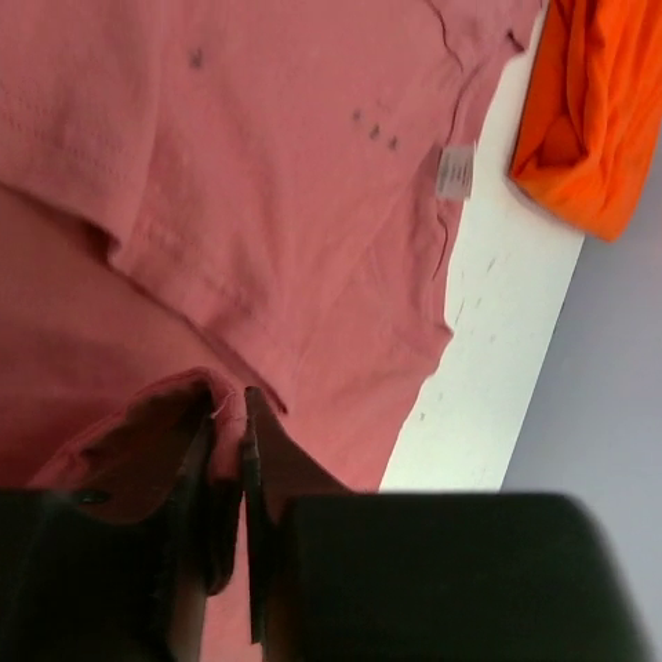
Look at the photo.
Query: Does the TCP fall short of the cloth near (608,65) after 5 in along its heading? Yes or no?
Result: Yes
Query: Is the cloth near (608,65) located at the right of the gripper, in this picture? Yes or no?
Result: Yes
